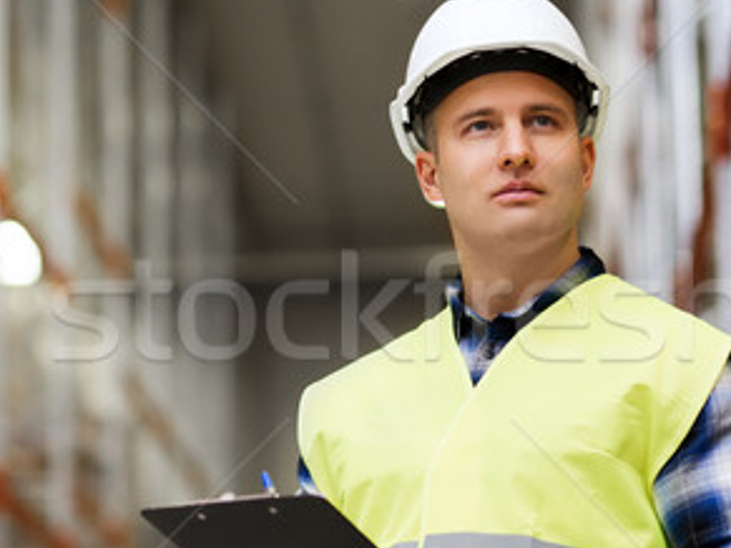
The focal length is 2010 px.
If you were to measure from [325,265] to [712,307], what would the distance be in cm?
1776

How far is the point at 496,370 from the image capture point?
9.43 ft

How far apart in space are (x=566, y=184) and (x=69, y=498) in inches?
568

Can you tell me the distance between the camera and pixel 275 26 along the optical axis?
74.6 feet

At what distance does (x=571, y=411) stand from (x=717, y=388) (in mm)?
205

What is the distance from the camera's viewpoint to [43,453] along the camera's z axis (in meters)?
18.1

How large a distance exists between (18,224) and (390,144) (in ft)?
33.9

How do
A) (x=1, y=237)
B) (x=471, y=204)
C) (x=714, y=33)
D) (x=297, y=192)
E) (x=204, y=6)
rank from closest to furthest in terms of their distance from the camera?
(x=471, y=204)
(x=714, y=33)
(x=1, y=237)
(x=204, y=6)
(x=297, y=192)

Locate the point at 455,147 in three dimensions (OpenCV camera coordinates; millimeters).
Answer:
(136, -190, 3020)

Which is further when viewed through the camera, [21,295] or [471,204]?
[21,295]

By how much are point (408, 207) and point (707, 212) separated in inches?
682

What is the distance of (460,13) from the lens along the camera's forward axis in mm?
3066

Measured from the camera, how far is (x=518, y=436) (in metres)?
2.78

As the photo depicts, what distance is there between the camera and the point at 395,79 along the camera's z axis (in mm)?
23416

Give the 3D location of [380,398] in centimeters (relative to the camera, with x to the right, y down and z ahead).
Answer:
(2, 18, 296)

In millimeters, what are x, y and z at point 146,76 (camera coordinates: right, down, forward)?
(-2378, -2146, 21975)

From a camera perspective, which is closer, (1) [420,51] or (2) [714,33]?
(1) [420,51]

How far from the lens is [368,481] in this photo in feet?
9.48

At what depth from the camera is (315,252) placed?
94.6 ft

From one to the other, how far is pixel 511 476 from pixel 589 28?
19125 millimetres

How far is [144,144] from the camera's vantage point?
2206 cm

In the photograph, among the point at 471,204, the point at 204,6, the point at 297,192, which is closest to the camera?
the point at 471,204

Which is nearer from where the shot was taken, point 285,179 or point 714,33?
point 714,33
